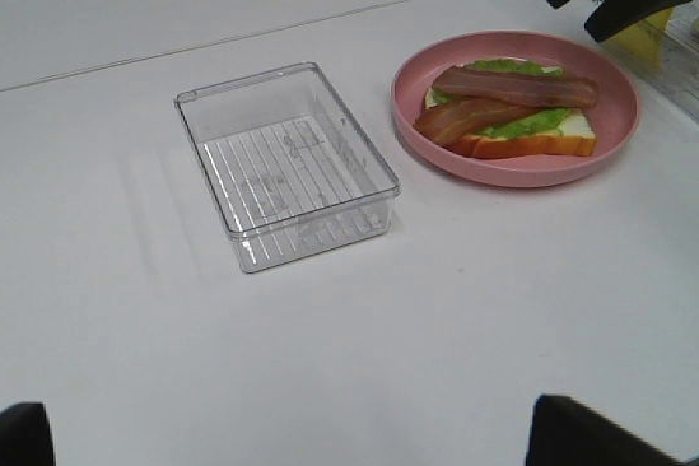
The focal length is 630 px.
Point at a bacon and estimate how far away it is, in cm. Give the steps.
Pixel: (525, 89)
Edges: (434, 82), (596, 95)
Size in the image = √((596 − 434)² + (95 − 82)²) = 163 px
True size ≈ 13.7 cm
Depth = focal length × true size / size in the image = 630 × 13.7 / 163 = 53.0 cm
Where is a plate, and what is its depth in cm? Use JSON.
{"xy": [615, 115], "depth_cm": 54.8}
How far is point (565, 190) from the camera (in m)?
0.515
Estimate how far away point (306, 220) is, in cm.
44.8
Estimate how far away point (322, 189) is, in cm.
53.3
